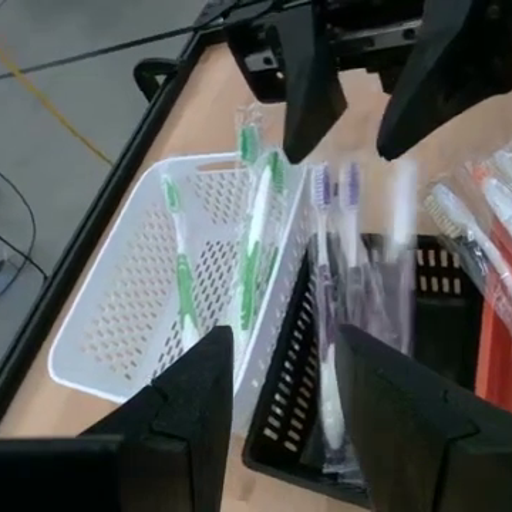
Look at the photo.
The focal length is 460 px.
| lens-to-orange bin @ (511, 384) distance | 10 inches |
| hand lateral shift for the orange bin @ (511, 384) | right: 5 inches |
